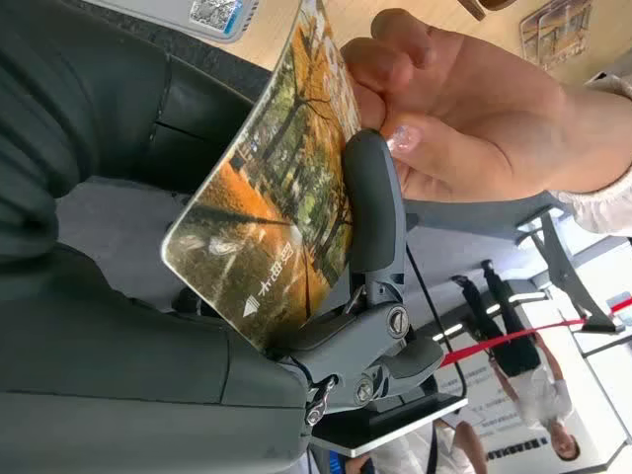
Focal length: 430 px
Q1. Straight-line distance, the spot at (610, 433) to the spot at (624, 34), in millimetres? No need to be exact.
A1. 5665 mm

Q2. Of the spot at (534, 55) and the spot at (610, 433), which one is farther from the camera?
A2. the spot at (610, 433)

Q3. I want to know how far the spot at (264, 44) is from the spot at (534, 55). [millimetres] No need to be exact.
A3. 272 mm

